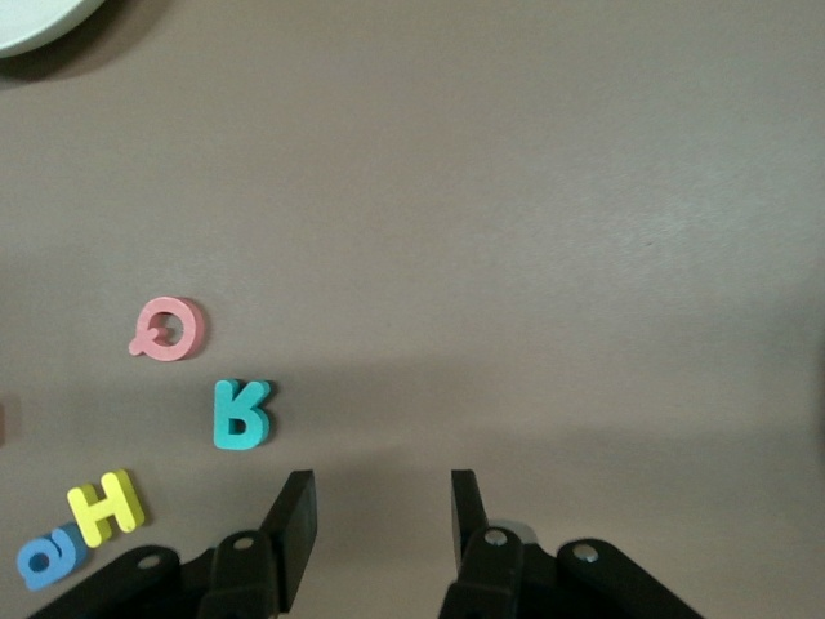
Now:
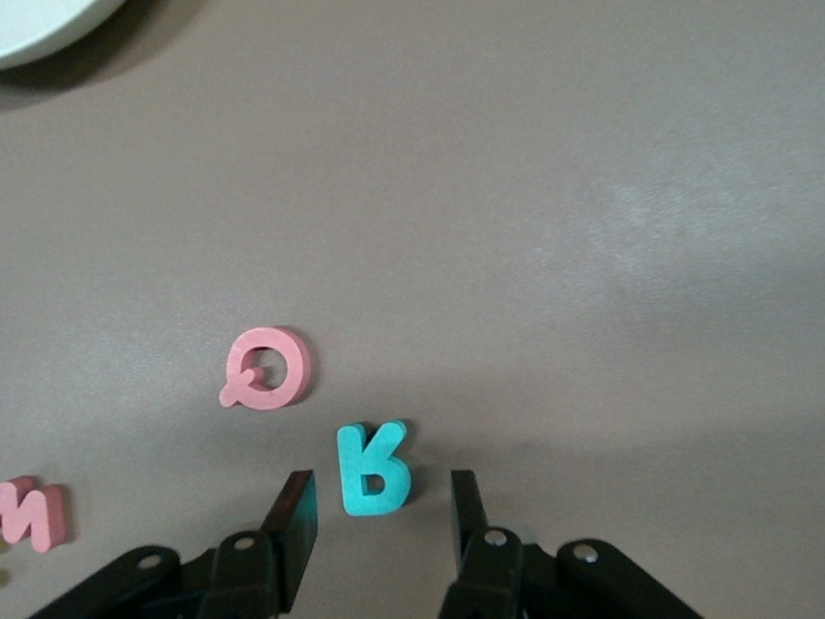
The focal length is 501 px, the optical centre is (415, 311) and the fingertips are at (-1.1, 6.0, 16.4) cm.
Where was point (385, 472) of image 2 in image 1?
[248, 418]
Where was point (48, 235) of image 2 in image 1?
[5, 199]
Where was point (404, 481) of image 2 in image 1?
[261, 427]
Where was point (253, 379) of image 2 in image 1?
[157, 336]
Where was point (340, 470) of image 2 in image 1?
[215, 413]
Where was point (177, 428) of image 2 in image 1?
[95, 367]
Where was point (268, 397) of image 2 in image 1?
[166, 351]
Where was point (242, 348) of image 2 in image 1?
[151, 311]
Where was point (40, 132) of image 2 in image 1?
[10, 112]
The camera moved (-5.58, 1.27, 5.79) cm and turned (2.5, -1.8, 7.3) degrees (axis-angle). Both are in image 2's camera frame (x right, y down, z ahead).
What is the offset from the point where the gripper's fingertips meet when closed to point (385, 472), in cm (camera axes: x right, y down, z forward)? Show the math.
In image 1: (248, 418)
Lens distortion: small
Corrected for the turn = (248, 418) rotated by (-2.5, 1.8, -7.3) degrees = (280, 459)
Disparity in x = 280 - 385 = -105 px
Pixels from centre = 280 - 415 = -135 px
Depth = (focal length * move right - pixels from centre * move ahead) / disparity = (501 * (-5.58) - (-135) * 5.79) / (-105) = (-2795.58 - (-781.65)) / (-105) = -2013.93 / (-105) = 19.2 cm
Right of the camera = (x - centre x) * depth / focal length = (385 - 415) * 19.2 / 501 = -1.1 cm
Down from the camera = (y - centre y) * depth / focal length = (472 - 311) * 19.2 / 501 = 6.2 cm
From the fingertips = (right, down, depth) - fingertips = (-1.1, 6.2, 19.2) - (-1.1, 6.0, 16.4) = (0.0, 0.2, 2.8) cm
If I closed now, would that point be between the fingertips? no
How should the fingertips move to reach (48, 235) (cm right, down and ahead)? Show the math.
In image 1: (5, 199)
Lens distortion: small
Corrected for the turn = (5, 199) rotated by (-2.5, 1.8, -7.3) degrees = (24, 274)
Disparity in y = 274 - 235 = 39 px
Pixels from centre = 274 - 311 = -37 px
Depth = (focal length * move down - pixels from centre * move ahead) / disparity = (501 * 1.27 - (-37) * 5.79) / 39 = (636.27 - (-214.23)) / 39 = 850.5 / 39 = 21.8 cm
Right of the camera ~ -16.2 cm
Down from the camera ~ -3.4 cm
From the fingertips = (right, down, depth) - fingertips = (-16.2, -3.4, 21.8) - (-1.1, 6.0, 16.4) = (-15.1, -9.4, 5.4) cm
If I closed now, would that point be between the fingertips? no
